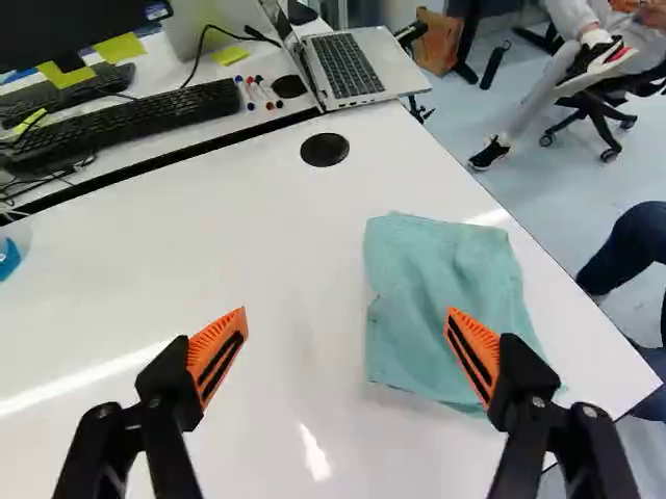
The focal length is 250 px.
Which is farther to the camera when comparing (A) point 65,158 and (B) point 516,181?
(B) point 516,181

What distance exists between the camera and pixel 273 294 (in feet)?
1.04

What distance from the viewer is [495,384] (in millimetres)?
117

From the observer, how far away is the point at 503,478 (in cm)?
7.9

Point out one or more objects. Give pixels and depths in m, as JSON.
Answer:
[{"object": "open laptop", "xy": [353, 67], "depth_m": 0.537}, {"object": "black keyboard", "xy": [130, 124], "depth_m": 0.452}]

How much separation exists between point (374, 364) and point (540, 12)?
348.2 cm

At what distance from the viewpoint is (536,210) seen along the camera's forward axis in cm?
129.6

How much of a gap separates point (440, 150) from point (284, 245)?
0.31 metres

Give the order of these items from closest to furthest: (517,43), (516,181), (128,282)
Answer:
(128,282) → (516,181) → (517,43)

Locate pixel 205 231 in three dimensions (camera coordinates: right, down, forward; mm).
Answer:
(-206, -43, 373)

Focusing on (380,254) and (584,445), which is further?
(380,254)

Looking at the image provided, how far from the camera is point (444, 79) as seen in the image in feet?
6.16

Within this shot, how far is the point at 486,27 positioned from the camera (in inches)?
81.88

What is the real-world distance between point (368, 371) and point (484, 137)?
1.80 m

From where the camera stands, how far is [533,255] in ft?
1.07

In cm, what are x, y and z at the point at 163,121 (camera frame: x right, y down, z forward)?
(-34.0, -26.4, 46.7)

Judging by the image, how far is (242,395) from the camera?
0.26 metres

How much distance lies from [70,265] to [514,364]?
0.54 metres
